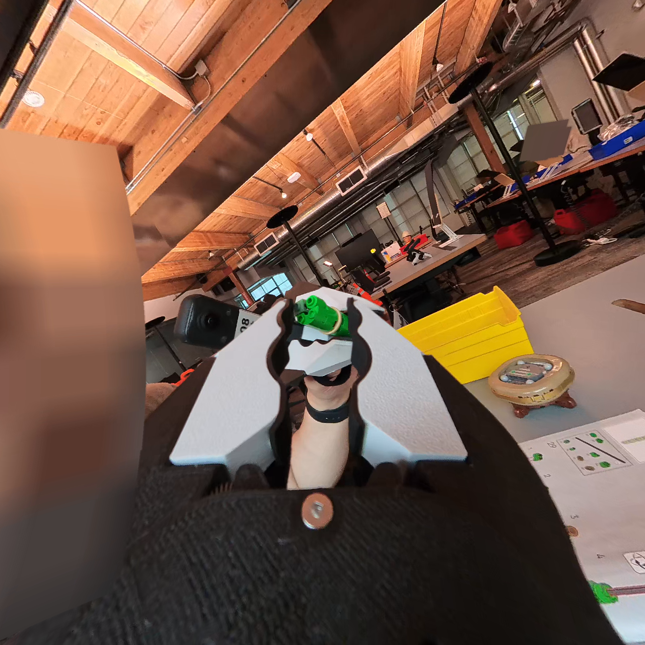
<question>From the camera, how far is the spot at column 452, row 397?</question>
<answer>3.1 in, roughly.</answer>
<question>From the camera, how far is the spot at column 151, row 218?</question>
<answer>131.4 in, roughly.</answer>
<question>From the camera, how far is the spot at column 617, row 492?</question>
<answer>10.2 in, roughly.</answer>
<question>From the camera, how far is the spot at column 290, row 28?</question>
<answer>93.8 in, roughly.</answer>
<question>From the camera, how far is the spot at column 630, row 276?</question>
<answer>21.9 in, roughly.</answer>
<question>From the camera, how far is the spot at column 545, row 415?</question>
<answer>14.9 in, roughly.</answer>
